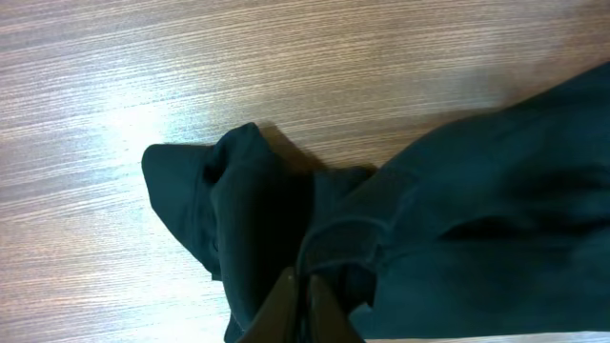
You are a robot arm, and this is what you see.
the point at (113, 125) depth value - 30.6 centimetres.
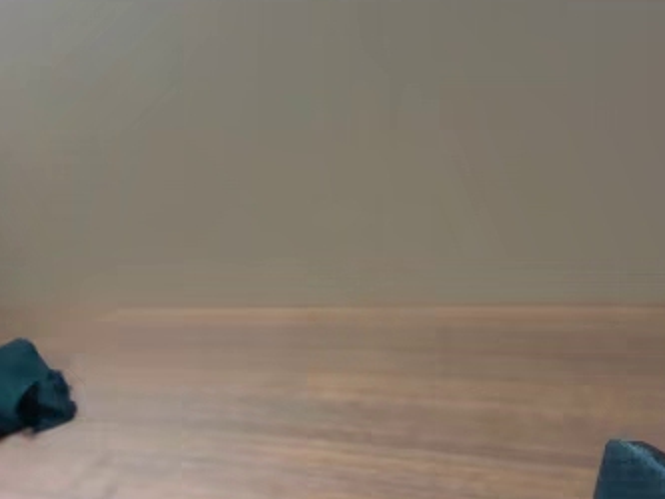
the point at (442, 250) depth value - 64.8 centimetres.
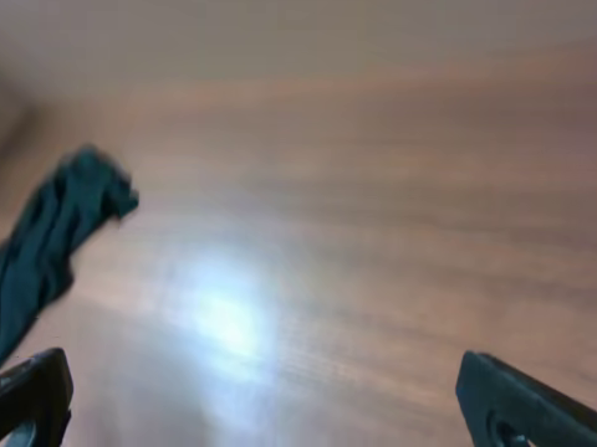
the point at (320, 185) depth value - 45.4 centimetres.
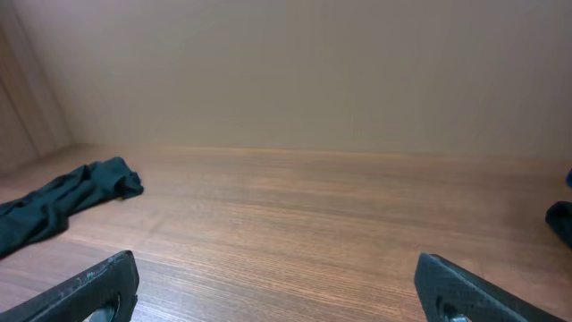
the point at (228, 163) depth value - 65.3 centimetres.
